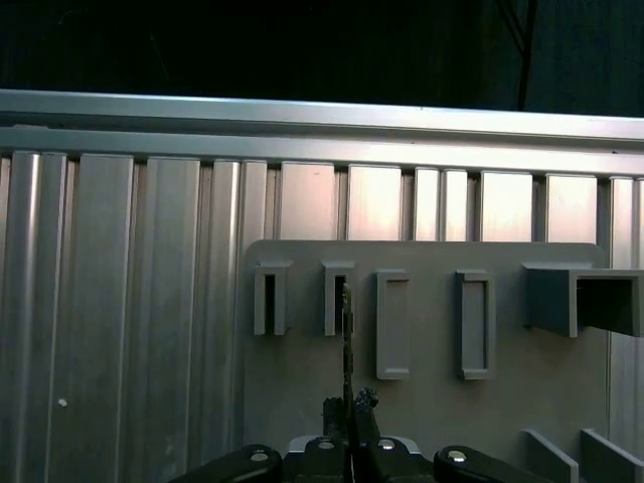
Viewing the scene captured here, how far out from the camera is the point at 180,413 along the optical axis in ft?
0.753

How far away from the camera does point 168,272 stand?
0.760 ft

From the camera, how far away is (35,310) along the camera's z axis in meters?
0.230

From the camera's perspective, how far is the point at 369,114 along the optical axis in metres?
0.236

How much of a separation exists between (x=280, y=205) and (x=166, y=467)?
0.544 feet

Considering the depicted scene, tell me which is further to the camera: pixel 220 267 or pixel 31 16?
pixel 31 16

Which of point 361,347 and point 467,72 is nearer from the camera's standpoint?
point 361,347

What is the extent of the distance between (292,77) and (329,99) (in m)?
0.115

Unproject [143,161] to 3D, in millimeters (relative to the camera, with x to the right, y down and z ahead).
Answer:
(-106, -51, 237)

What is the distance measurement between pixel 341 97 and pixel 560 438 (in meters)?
0.987

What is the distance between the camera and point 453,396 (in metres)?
0.226

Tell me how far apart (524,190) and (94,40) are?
1.225 meters

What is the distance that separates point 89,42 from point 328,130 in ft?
3.763

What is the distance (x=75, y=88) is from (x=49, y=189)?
3.435 ft

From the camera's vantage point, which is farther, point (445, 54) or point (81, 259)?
point (445, 54)

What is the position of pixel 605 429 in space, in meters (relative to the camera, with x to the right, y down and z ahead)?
(0.164, 0.105, 0.227)

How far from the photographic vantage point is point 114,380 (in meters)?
0.229

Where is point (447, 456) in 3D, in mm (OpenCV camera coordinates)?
(34, 56, 106)

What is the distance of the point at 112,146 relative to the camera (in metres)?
0.234

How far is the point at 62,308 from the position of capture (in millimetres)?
230

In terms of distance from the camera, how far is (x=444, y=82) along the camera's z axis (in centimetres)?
107.5
